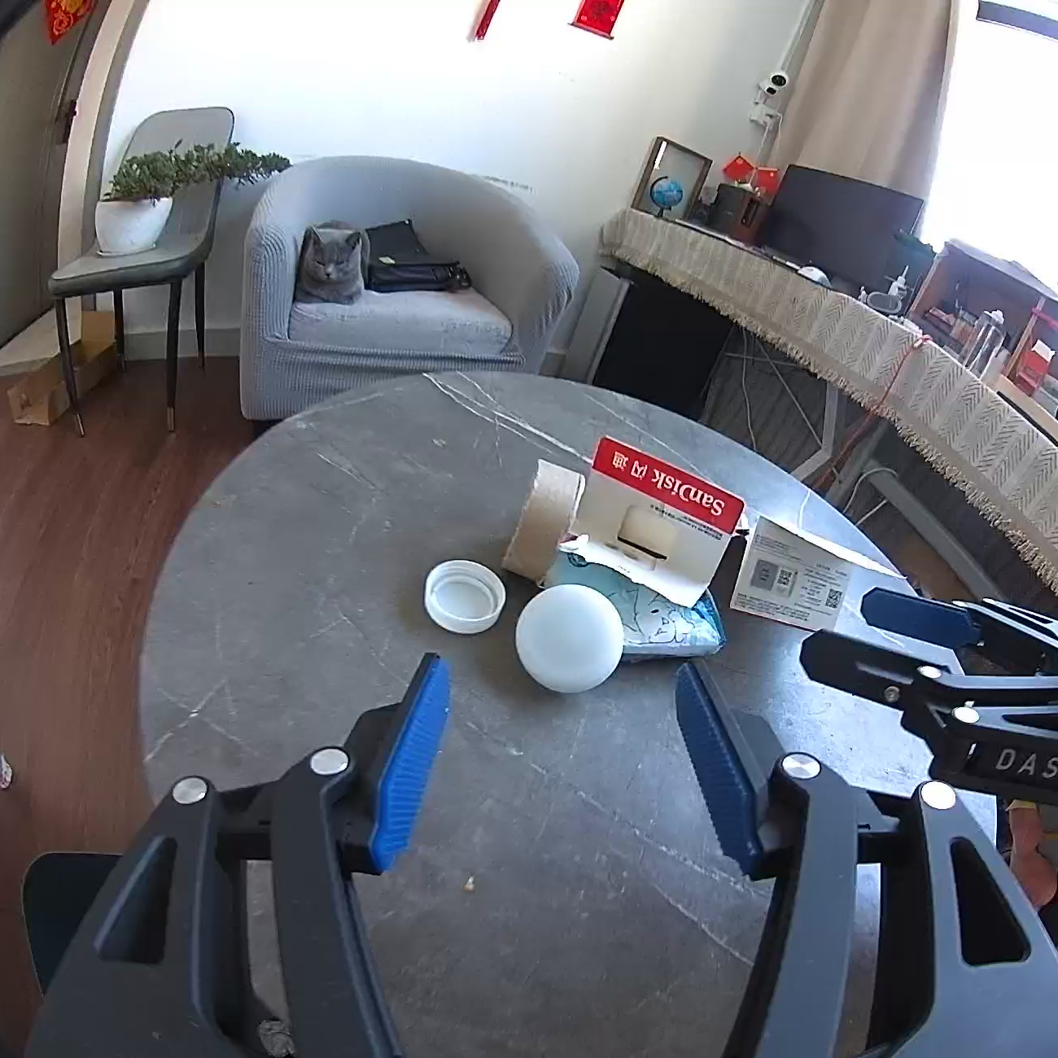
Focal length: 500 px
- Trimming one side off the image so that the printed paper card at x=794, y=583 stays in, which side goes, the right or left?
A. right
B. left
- B
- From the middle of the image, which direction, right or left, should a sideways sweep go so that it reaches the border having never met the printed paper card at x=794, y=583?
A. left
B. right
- A
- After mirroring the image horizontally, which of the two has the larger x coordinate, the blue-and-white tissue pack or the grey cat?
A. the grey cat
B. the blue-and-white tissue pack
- A
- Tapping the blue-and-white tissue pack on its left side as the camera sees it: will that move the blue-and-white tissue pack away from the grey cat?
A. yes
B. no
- A
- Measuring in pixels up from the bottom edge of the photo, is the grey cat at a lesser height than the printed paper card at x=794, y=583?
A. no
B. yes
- A
